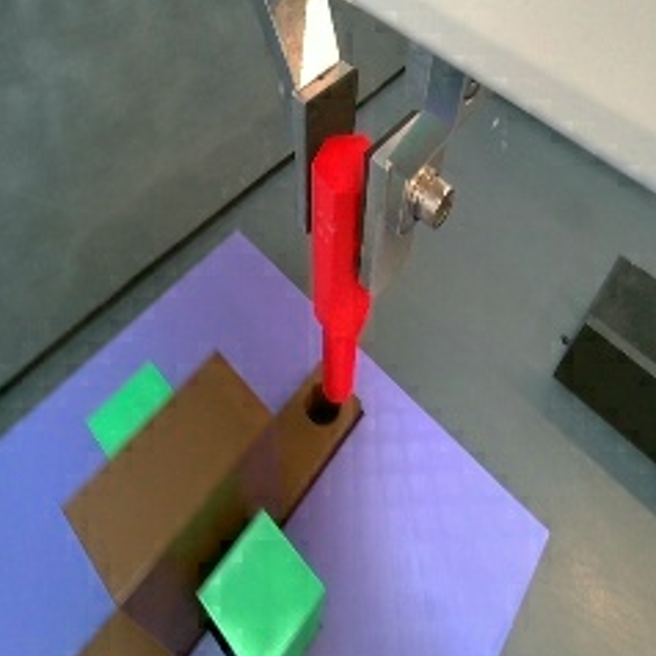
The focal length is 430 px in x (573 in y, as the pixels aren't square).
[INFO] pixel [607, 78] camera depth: 56 mm.
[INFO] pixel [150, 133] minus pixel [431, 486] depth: 120 mm.
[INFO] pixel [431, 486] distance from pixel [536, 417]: 126 mm.
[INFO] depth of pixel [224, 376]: 150 mm.
